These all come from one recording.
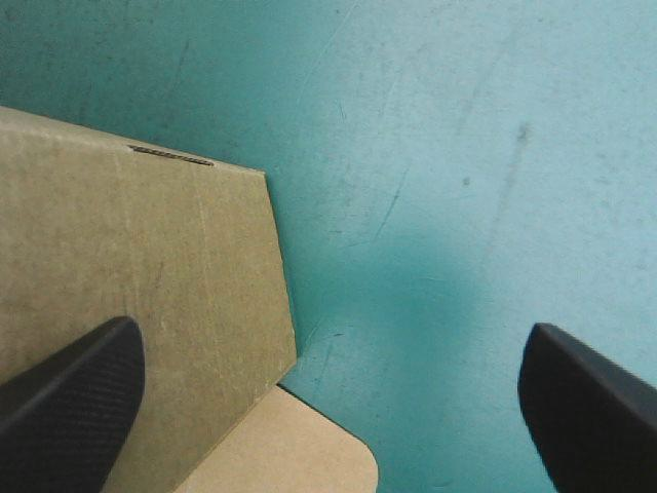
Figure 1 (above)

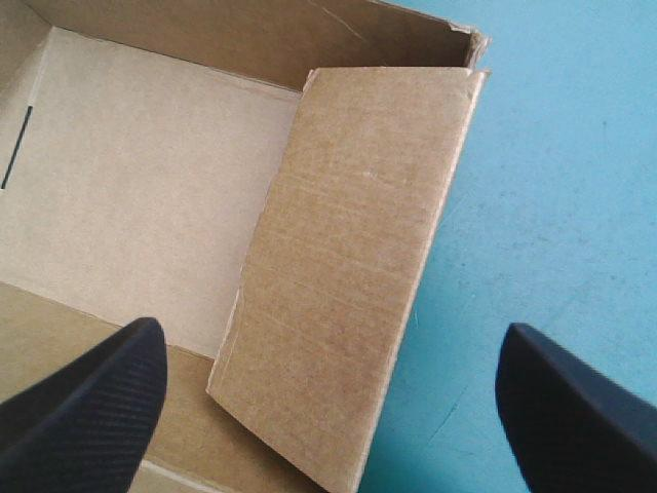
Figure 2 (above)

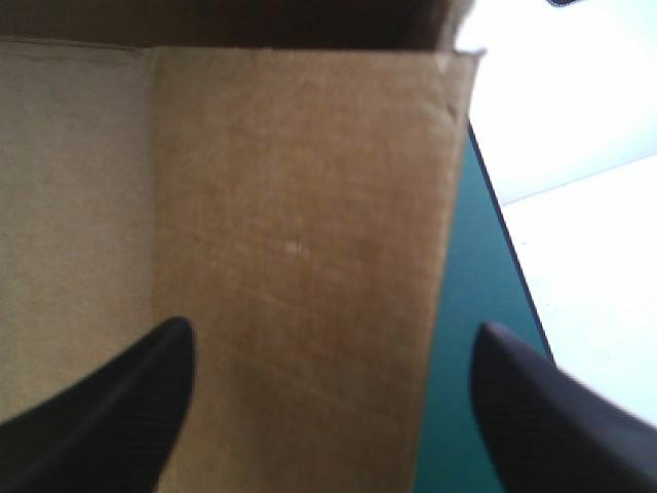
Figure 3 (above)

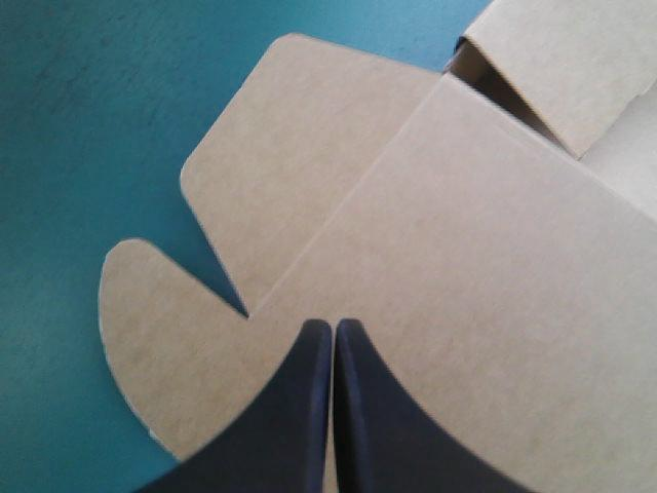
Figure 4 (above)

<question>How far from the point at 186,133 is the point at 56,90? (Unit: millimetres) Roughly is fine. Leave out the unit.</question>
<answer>109</answer>
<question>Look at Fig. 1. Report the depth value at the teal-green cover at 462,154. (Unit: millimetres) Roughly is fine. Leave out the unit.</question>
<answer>270</answer>
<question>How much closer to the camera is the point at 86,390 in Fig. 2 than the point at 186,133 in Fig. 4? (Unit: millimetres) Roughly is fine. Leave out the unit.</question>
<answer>289</answer>
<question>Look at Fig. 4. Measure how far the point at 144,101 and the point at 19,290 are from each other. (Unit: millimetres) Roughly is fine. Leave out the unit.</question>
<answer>159</answer>
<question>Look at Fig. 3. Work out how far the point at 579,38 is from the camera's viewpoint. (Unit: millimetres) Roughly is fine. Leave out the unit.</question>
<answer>313</answer>
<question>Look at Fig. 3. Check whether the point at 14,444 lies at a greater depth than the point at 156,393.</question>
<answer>No</answer>
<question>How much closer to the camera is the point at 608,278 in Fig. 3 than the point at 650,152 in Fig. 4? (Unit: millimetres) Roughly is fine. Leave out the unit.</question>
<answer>46</answer>
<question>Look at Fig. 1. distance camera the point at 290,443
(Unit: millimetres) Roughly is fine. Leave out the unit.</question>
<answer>277</answer>
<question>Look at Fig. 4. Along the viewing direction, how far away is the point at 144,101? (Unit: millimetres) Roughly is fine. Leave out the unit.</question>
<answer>385</answer>
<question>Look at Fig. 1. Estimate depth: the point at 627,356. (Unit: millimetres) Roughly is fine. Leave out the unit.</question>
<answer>253</answer>
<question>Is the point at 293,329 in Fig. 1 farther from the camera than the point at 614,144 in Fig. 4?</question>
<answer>No</answer>
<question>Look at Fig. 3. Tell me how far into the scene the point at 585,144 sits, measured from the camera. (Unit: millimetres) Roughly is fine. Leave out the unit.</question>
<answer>317</answer>
